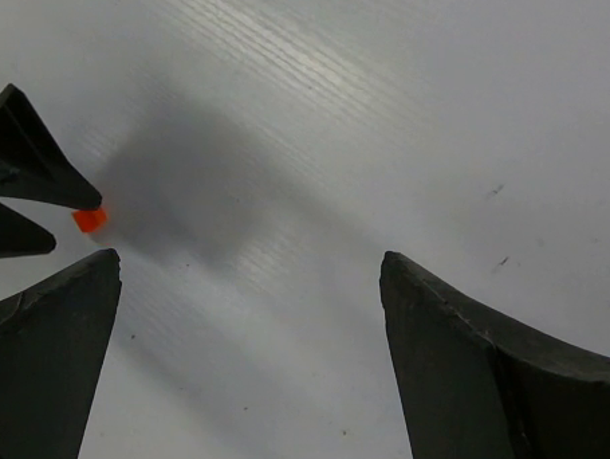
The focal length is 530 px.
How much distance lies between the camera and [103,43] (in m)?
0.323

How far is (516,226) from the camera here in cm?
26.4

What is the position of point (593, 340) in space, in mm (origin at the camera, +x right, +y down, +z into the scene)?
(134, 51, 258)

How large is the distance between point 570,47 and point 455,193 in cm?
8.6

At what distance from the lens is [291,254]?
0.297 m

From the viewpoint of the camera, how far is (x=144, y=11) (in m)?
0.314

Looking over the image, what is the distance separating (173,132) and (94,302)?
0.204 meters

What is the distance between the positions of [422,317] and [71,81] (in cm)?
30.7

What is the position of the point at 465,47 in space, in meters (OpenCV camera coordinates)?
(0.080, -0.091, 0.264)

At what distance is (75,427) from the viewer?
0.116m

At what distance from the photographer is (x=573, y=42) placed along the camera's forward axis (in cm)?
25.1

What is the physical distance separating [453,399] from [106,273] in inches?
3.53

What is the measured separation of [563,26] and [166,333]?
10.71 inches

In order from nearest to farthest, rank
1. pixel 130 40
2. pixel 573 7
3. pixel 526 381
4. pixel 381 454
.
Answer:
pixel 526 381
pixel 573 7
pixel 381 454
pixel 130 40

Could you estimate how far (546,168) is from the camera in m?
0.258

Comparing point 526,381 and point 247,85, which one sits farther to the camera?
point 247,85

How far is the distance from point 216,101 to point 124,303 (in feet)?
0.462

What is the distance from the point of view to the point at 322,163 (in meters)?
0.289

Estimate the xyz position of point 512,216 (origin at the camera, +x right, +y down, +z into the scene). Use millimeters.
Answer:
(101, -7, 264)

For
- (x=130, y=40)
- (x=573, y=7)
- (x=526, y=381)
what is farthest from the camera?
(x=130, y=40)

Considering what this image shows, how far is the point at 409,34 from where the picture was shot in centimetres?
27.1

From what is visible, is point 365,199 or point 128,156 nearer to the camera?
point 365,199
